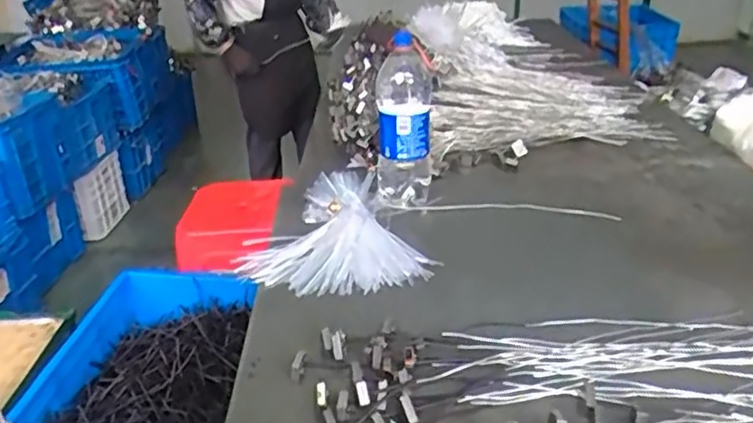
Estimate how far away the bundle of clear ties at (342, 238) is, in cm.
114.4
